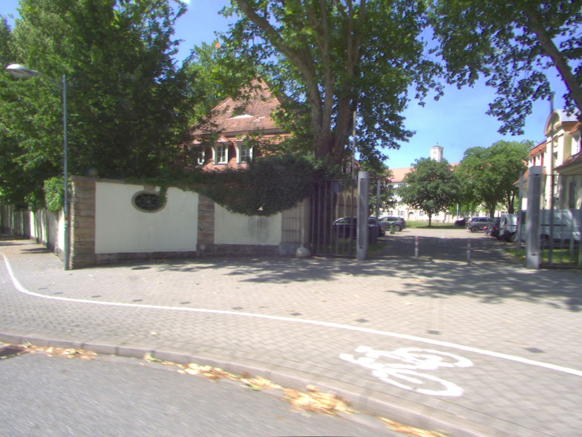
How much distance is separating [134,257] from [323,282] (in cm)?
760

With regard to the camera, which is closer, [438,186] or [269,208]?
[269,208]

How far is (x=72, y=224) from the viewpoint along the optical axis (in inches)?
475

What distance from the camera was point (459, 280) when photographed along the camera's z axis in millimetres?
8560

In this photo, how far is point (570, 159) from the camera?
24.9 m

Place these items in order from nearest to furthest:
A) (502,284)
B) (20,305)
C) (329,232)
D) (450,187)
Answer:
(20,305)
(502,284)
(329,232)
(450,187)

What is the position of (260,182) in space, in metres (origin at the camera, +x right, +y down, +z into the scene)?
(-1.10, -1.25, 13.35)

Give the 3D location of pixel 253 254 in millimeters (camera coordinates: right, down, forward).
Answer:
(-1392, 1329, 13669)

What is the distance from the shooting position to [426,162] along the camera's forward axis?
50.3m

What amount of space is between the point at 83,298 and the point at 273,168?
7663 millimetres

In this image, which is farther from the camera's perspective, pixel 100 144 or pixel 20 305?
pixel 100 144

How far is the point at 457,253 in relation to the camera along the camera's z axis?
50.4 ft

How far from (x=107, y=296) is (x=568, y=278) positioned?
10799 mm

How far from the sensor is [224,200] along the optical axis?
13713 mm

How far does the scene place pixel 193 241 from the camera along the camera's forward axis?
13563 millimetres

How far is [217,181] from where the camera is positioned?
45.2 ft

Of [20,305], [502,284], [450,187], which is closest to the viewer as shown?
[20,305]

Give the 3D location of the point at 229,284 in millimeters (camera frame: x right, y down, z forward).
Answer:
(-1365, 1433, 8124)

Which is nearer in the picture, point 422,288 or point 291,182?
point 422,288

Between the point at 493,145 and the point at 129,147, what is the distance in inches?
2239

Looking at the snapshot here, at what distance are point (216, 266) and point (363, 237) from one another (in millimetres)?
5082

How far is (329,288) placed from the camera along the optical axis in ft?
25.1

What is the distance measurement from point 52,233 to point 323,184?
49.0ft
